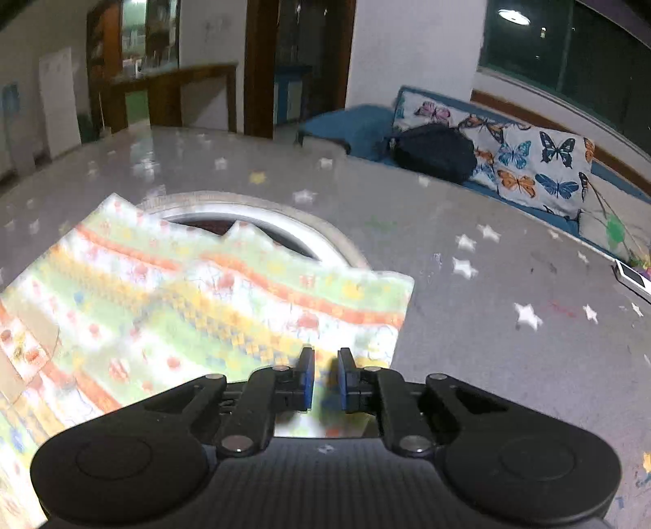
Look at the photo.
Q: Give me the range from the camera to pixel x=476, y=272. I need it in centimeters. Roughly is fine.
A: 26 centimeters
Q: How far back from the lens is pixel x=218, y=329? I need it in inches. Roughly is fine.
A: 7 inches
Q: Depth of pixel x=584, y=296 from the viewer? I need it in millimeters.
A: 248 millimeters
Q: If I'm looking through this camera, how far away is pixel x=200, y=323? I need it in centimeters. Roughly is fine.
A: 19 centimeters
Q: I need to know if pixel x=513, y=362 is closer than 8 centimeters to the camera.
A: no
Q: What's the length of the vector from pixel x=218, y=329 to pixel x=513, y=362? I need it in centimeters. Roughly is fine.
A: 21 centimeters
